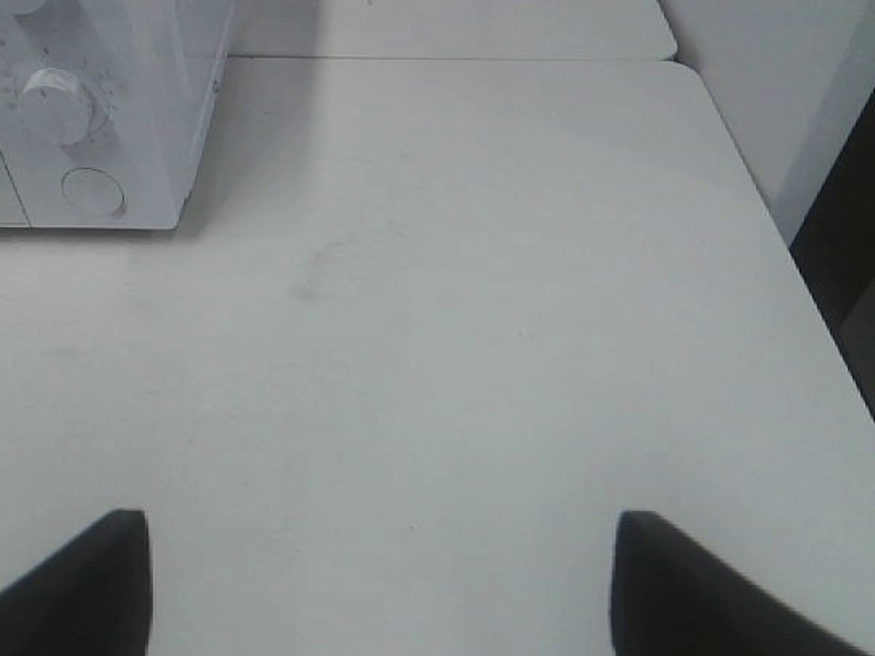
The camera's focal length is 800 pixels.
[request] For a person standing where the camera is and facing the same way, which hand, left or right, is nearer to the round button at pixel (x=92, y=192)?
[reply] left
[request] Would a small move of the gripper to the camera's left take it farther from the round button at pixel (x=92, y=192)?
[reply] no
